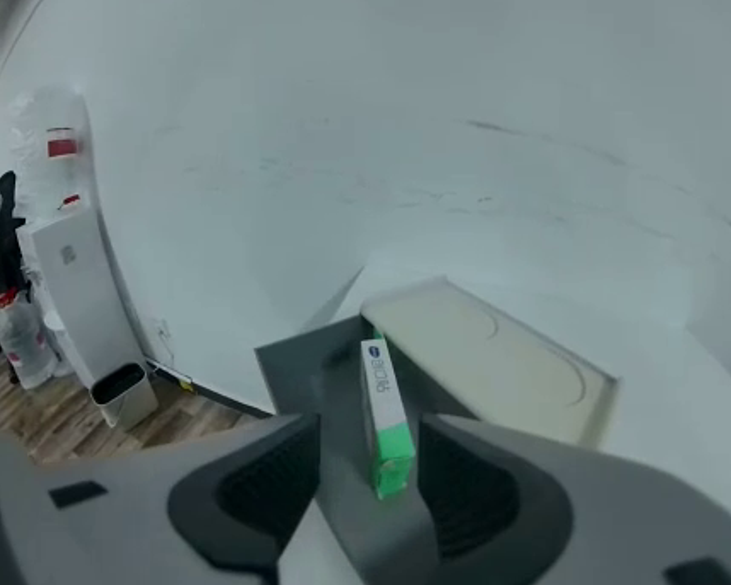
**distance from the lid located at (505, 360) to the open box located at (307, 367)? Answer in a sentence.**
The actual distance between the lid located at (505, 360) and the open box located at (307, 367) is close to 7.0 inches.

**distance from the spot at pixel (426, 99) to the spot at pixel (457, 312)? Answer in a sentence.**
The actual distance between the spot at pixel (426, 99) and the spot at pixel (457, 312) is close to 14.4 inches.

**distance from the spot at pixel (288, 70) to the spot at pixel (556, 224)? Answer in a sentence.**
The actual distance between the spot at pixel (288, 70) and the spot at pixel (556, 224) is close to 22.8 inches.

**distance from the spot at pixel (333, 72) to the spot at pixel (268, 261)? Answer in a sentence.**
The actual distance between the spot at pixel (333, 72) and the spot at pixel (268, 261) is close to 16.5 inches.

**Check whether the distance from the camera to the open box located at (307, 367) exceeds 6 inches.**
Yes

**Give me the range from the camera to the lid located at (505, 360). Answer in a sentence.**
In this image, the depth of the lid located at (505, 360) is roughly 7.7 inches.

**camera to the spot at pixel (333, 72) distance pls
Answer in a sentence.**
By my estimate, the spot at pixel (333, 72) is 14.8 inches from the camera.

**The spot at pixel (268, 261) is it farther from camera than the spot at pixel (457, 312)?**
Yes

